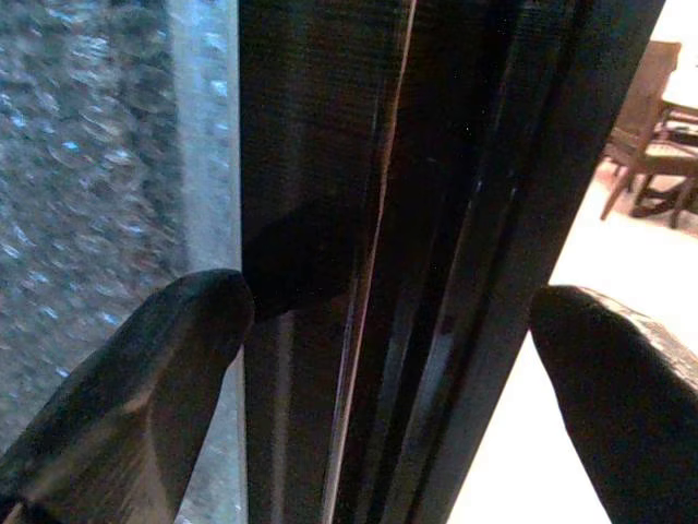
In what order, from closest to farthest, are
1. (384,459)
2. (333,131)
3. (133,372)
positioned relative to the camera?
(133,372), (333,131), (384,459)

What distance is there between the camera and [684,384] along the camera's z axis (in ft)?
0.200

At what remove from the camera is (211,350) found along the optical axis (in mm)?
78

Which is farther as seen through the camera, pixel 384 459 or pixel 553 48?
pixel 384 459

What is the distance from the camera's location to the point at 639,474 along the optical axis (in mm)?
69

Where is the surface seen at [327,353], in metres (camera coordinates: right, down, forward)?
(-0.005, 0.024, 0.111)

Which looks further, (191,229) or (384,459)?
(384,459)

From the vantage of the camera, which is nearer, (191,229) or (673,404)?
(673,404)

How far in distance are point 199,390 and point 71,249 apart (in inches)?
2.24

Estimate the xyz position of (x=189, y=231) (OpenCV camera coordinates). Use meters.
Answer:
(-0.036, -0.006, 0.101)

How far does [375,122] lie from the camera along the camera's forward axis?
8.1cm

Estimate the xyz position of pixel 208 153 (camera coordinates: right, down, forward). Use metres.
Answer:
(-0.030, -0.022, 0.093)

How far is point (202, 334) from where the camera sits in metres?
0.074

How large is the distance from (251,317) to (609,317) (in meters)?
0.071

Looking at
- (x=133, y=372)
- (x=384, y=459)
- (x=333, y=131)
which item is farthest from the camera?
(x=384, y=459)

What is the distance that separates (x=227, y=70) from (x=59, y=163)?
0.138ft

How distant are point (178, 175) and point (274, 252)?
2.6cm

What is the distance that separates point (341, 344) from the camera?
110 mm

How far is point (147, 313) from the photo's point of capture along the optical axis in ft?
0.236

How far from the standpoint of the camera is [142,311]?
0.073 m

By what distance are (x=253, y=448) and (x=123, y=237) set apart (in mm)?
75

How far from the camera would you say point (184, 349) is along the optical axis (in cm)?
6.8

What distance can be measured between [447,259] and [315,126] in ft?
0.146
